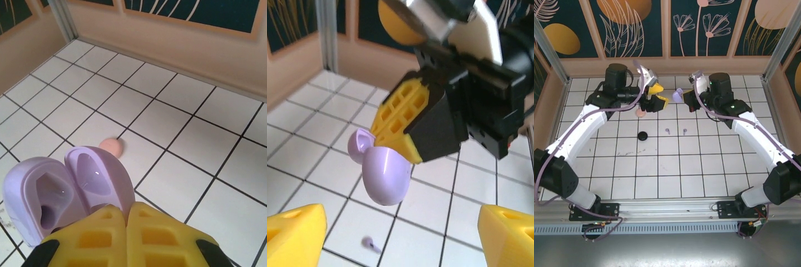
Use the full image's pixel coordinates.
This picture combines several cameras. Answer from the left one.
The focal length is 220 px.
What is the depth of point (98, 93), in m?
0.560
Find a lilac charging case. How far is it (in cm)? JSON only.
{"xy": [66, 189], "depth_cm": 8.9}
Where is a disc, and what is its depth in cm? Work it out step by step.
Pixel: (111, 146)
Endpoints: (103, 140), (122, 152)
Size in pixels = √((122 - 103)² + (152 - 140)²) = 22 px
Real size ≈ 4.6 cm
Depth = focal length · real size / size in pixels = 220 · 4.6 / 22 = 46.0 cm
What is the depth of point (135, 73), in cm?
57.5
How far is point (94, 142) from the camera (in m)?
0.471
